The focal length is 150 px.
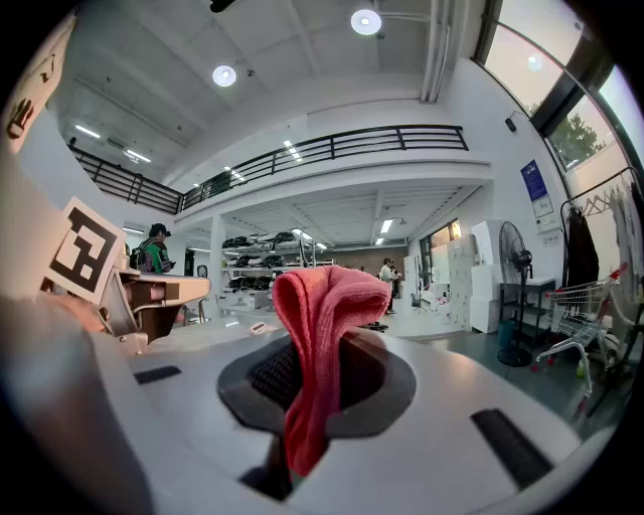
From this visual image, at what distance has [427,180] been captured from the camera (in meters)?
1.930

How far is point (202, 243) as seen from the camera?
5.754 metres

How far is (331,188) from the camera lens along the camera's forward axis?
7.575 feet

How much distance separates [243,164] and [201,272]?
273.9cm

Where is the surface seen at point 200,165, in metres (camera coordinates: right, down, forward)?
(-4.497, -3.230, 4.319)

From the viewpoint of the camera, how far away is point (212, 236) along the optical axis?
117.95 inches

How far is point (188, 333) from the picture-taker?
1.931 feet

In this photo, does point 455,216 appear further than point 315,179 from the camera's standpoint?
Yes

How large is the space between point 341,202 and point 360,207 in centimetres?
54.9

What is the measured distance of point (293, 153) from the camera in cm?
284.3

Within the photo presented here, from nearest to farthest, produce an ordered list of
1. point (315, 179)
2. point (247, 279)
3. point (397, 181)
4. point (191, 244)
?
point (397, 181), point (315, 179), point (247, 279), point (191, 244)

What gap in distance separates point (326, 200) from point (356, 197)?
2.184ft

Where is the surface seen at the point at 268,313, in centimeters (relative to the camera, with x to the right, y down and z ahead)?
(-43.4, 50.8, 115.6)

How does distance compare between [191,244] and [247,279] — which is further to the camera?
[191,244]

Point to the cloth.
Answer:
(324, 313)

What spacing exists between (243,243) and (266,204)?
2.964 feet

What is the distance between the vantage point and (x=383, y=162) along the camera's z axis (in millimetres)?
2037

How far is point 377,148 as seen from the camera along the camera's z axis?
2373 millimetres
